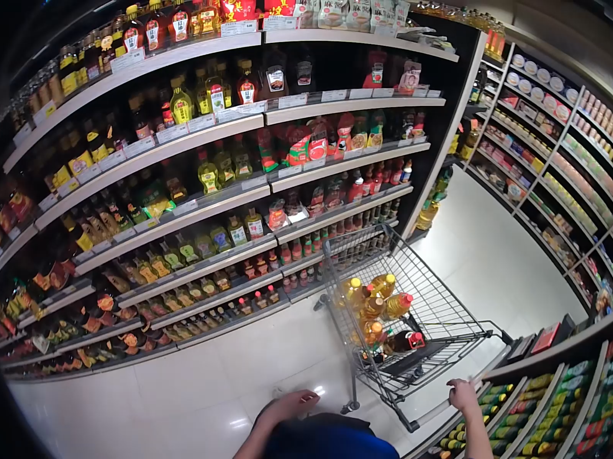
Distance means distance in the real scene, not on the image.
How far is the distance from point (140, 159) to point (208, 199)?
29.9 cm

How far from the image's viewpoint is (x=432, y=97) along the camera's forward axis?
2.835ft

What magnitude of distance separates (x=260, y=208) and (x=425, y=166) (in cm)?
96.9

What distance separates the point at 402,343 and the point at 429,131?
1.114 meters

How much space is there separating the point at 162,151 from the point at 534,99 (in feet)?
12.749

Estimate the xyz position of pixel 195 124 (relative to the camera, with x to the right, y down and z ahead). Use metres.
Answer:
(-0.317, -0.287, 0.558)

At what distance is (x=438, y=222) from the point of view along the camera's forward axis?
2.348 meters

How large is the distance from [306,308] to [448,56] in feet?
5.916

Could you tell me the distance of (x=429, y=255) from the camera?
7.358ft

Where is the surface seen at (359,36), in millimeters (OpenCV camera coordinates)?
(138, -573, 511)

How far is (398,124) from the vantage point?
3.466 ft

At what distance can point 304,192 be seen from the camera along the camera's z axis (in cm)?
112.1

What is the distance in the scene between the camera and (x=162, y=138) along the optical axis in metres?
0.534

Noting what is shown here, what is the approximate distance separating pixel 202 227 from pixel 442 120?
126.4 centimetres

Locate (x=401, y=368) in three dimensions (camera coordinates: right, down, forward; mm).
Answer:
(370, 572, 783)

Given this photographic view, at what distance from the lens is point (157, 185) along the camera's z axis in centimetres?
72.7

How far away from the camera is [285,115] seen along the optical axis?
652 millimetres

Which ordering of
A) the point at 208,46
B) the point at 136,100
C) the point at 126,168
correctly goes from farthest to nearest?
the point at 126,168, the point at 136,100, the point at 208,46

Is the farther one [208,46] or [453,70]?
[453,70]

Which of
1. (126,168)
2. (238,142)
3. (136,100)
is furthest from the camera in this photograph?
(238,142)

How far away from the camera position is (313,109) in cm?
69.6

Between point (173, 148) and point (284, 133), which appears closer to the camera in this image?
point (173, 148)
